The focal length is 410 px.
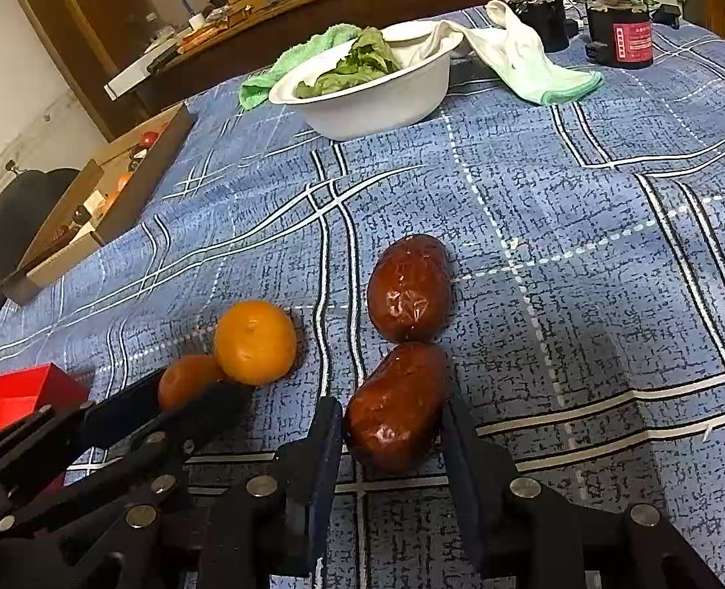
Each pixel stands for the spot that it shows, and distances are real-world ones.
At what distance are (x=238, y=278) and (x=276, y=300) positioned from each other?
0.128 ft

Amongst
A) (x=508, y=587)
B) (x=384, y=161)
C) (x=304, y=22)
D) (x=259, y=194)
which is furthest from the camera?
(x=304, y=22)

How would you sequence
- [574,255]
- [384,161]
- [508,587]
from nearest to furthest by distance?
[508,587], [574,255], [384,161]

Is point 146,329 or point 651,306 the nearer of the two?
point 651,306

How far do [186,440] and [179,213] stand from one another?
0.719ft

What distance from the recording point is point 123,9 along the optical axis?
866mm

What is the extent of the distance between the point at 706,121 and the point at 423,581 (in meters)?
0.290

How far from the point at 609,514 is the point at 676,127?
0.241 m

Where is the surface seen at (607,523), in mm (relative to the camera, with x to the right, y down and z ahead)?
(50, 47, 62)

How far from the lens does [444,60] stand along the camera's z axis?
0.769 feet

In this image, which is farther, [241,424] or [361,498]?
[241,424]

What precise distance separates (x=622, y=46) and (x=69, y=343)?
19.88 inches

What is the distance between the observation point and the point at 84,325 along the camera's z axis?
27.3cm

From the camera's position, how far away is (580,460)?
0.106 m

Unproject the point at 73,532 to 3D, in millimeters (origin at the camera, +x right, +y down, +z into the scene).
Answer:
(-73, 58, 68)

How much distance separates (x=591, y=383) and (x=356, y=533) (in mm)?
94

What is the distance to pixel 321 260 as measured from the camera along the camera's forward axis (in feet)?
0.694

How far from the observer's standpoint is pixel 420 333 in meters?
0.146

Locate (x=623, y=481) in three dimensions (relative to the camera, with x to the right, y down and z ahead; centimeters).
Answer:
(7.9, 5.7, 9.5)

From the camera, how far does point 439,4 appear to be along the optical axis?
569 millimetres

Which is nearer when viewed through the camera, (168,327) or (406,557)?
(406,557)

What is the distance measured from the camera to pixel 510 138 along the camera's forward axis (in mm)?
218

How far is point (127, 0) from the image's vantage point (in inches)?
33.90
